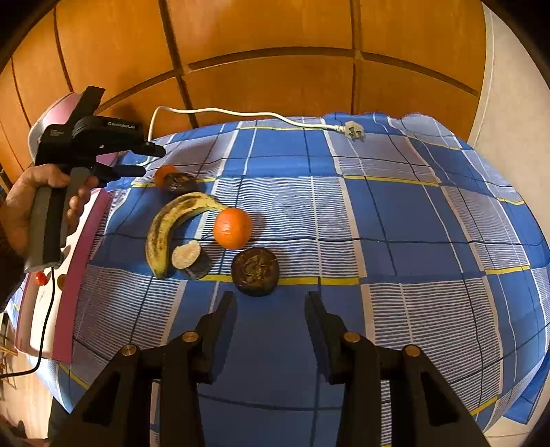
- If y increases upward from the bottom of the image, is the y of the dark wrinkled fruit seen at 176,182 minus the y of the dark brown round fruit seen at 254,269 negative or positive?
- positive
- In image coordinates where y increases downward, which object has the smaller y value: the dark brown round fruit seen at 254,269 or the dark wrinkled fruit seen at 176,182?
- the dark wrinkled fruit
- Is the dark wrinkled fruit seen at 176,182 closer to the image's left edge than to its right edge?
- yes
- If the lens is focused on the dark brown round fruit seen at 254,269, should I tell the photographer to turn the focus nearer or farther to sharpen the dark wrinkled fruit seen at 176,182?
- farther
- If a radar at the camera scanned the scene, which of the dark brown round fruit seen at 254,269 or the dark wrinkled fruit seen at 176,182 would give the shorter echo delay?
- the dark brown round fruit
